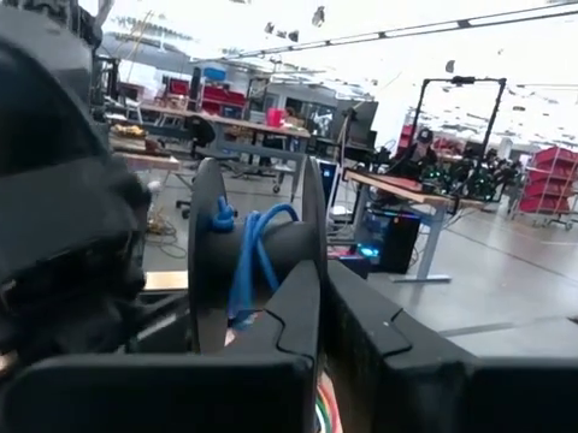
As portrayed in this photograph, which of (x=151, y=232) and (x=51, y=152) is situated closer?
(x=51, y=152)

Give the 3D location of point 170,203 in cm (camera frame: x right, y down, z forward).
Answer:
(-124.4, -13.4, 403.4)

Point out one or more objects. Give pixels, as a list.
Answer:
- small black round puck [258,260]

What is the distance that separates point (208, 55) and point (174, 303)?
5.76 metres

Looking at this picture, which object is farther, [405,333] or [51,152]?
[51,152]

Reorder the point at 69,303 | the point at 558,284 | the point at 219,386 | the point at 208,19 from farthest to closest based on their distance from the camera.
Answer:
the point at 208,19, the point at 558,284, the point at 69,303, the point at 219,386

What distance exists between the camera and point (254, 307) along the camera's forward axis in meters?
0.12

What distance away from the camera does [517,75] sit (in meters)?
5.08

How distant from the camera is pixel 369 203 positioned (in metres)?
3.58

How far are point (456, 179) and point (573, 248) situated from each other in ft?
10.30

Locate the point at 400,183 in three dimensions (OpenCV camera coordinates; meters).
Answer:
(0.971, -0.291, 3.408)

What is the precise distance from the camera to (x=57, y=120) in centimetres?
16.7

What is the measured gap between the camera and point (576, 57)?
491.2 centimetres

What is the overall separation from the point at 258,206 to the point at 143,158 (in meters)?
2.49

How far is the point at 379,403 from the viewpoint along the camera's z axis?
2.42 inches

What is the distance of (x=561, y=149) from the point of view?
17.460 feet

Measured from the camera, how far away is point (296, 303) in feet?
0.25

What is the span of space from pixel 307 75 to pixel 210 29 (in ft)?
4.82
